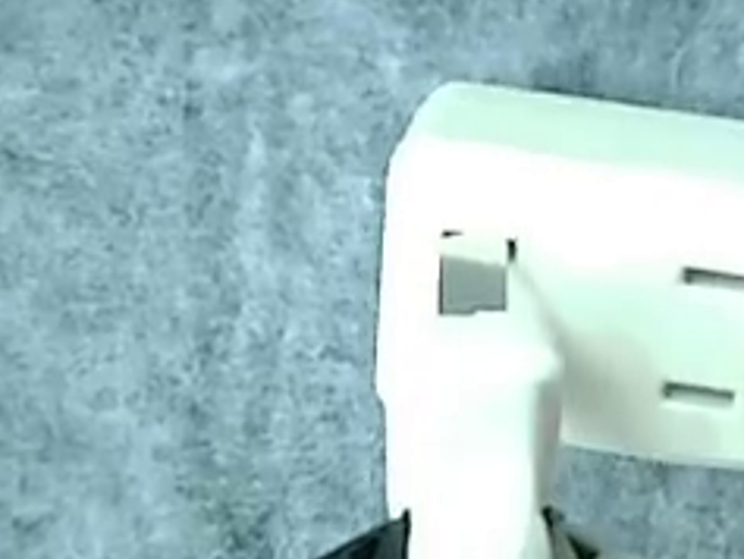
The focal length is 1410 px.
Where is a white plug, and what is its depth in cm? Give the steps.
Pixel: (742, 287)
Edges: (656, 461), (707, 116)
Span in the image = √((707 - 656)² + (461 - 116)²) = 349 px
Actual span ≈ 3.4 cm
Distance = focal length × actual span / span in the image = 1410 × 3.4 / 349 = 13.7 cm
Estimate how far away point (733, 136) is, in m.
0.133
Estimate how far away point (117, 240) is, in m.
0.147
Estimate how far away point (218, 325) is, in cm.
15.1
